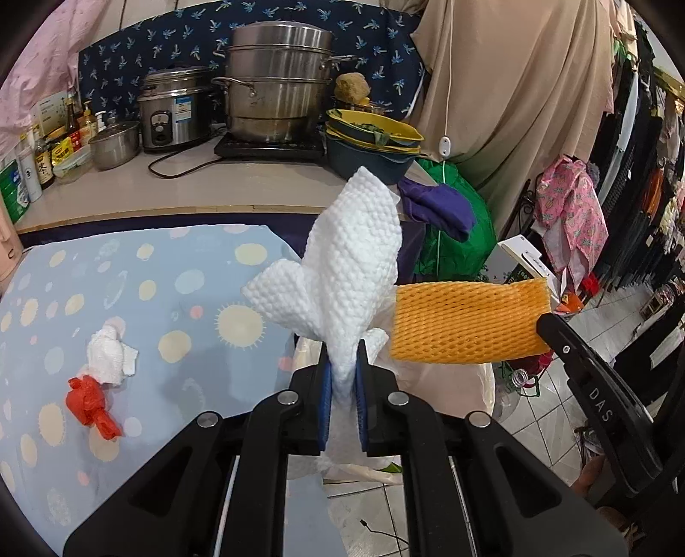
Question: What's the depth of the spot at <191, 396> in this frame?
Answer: About 23.3cm.

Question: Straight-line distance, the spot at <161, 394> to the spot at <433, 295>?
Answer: About 30.0cm.

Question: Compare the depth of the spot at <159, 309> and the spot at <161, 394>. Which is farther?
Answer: The spot at <159, 309>.

